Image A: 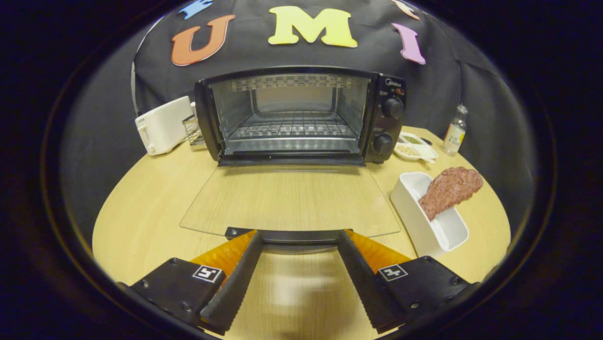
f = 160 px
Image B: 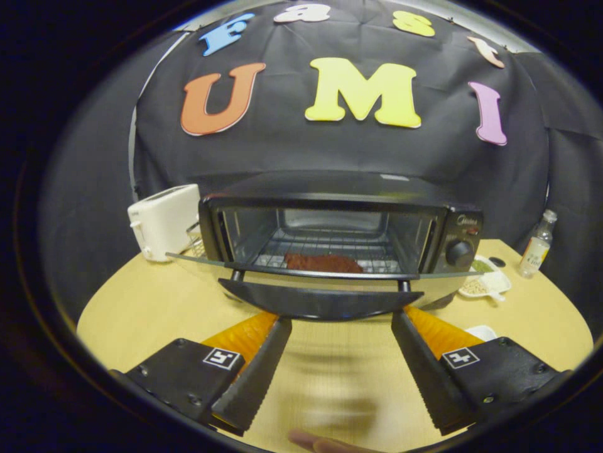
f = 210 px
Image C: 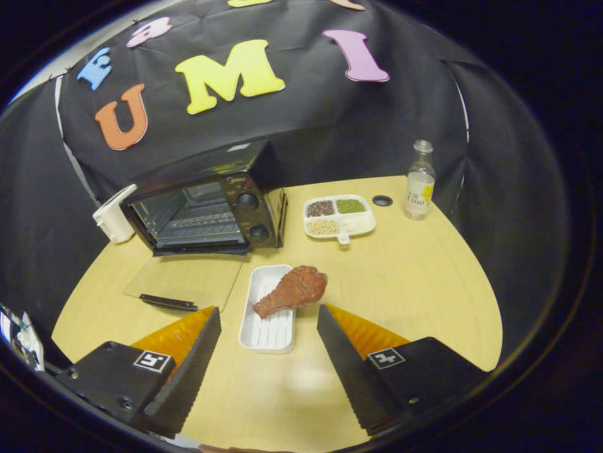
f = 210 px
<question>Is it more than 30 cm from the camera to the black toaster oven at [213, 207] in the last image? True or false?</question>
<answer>True</answer>
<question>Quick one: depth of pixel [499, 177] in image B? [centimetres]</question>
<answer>45.5 cm</answer>
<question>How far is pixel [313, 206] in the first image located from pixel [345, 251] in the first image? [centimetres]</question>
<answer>10.5 cm</answer>
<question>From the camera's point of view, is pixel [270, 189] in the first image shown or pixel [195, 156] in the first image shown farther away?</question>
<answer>Pixel [195, 156] in the first image shown</answer>
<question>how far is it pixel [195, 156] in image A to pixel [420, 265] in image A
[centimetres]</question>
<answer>45.1 cm</answer>
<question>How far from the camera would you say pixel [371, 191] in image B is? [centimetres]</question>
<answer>21.7 cm</answer>
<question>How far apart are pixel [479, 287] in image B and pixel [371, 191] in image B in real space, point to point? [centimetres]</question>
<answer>30.5 cm</answer>
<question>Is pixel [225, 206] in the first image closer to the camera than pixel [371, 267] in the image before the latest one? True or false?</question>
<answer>True</answer>
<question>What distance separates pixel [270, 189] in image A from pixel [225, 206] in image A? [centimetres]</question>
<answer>7.5 cm</answer>
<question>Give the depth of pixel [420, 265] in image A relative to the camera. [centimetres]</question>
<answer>5.8 cm</answer>
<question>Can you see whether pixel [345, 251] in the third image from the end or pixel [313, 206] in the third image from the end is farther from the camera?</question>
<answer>Pixel [313, 206] in the third image from the end</answer>
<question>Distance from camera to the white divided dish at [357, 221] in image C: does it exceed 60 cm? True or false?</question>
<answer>False</answer>
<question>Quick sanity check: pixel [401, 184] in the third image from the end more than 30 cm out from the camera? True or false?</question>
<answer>False</answer>
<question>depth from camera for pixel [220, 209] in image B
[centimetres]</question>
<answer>22.6 cm</answer>
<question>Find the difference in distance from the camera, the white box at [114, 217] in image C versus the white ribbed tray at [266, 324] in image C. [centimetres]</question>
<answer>21.1 cm</answer>
